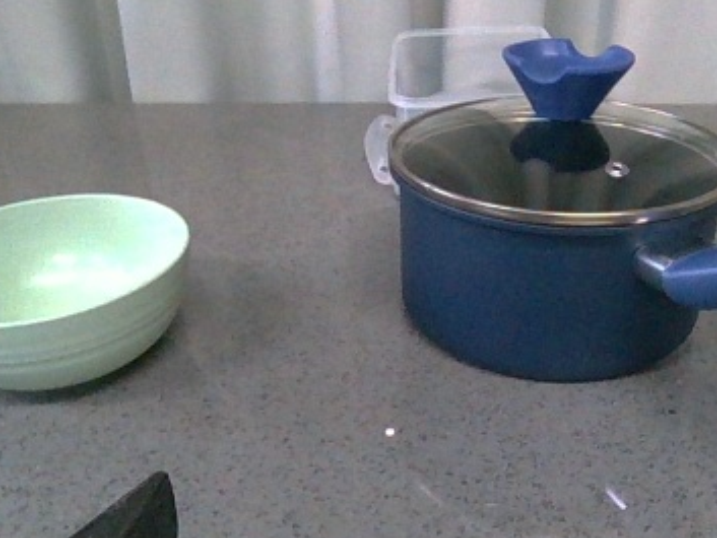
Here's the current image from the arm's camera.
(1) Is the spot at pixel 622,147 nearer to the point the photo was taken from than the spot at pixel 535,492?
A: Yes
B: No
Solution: B: No
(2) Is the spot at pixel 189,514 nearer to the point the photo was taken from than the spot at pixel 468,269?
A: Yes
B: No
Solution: A: Yes
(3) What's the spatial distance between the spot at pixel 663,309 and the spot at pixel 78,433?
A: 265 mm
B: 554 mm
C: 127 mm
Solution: A: 265 mm
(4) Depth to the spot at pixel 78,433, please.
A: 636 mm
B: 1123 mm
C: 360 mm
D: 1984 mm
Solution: C: 360 mm
